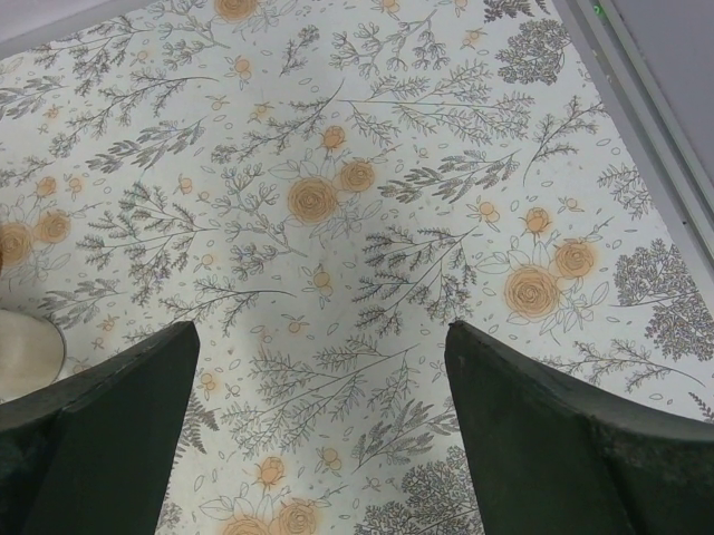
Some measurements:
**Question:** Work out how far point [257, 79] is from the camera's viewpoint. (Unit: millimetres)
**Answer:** 412 millimetres

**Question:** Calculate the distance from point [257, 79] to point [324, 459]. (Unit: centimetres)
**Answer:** 32 centimetres

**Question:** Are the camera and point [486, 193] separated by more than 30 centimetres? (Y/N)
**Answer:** Y

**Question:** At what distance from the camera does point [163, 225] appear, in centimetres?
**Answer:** 39 centimetres

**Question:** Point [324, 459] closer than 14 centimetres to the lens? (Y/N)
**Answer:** N

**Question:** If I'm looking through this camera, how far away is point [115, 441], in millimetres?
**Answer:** 89 millimetres

